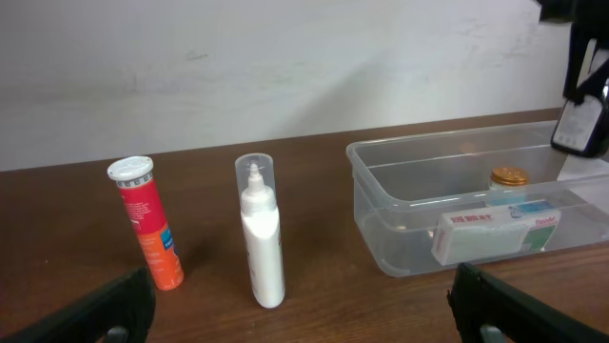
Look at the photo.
range to the point at (391, 23)	58.0 centimeters
range to the point at (560, 208)	29.5 centimeters
range to the point at (507, 301)	7.0 centimeters
range to the point at (166, 171)	54.0 centimeters
range to the point at (155, 19)	49.8 centimeters
range to the point at (207, 96)	57.2 centimeters
